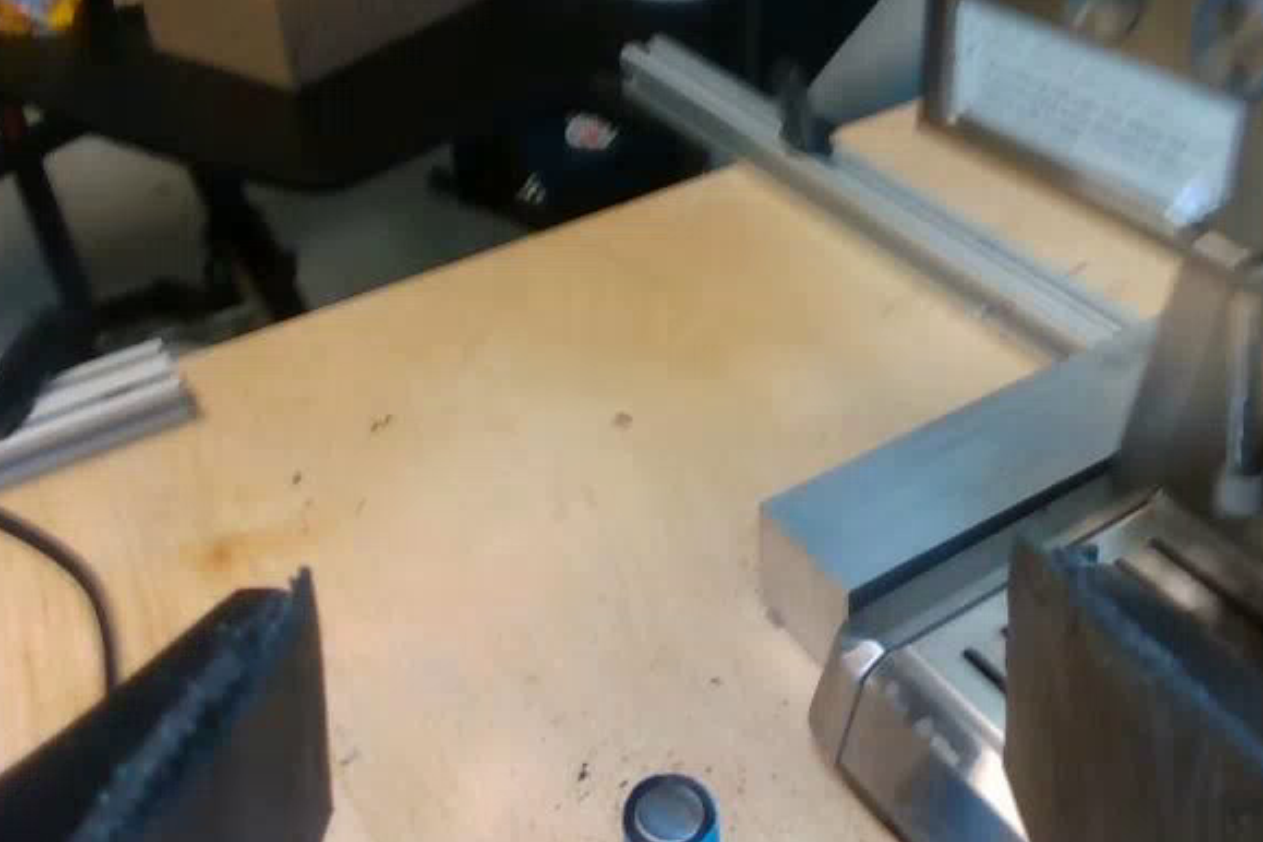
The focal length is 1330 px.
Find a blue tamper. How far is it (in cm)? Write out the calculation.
Pixel: (670, 821)
Endpoints: (622, 820), (718, 820)
Span in the image = 718 − 622 = 96 px
True span ≈ 2.5 cm
Distance from the camera = focal length × true span ÷ span in the image = 1330 × 2.5 ÷ 96 = 34.6 cm
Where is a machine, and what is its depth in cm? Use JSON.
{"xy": [1113, 18], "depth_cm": 25.2}
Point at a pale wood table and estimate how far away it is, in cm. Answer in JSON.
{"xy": [480, 389], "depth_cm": 60.5}
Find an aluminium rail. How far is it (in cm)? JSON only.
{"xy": [873, 193], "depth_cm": 67.4}
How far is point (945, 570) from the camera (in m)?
0.432
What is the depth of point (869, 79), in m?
1.553
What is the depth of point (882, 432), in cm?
56.4
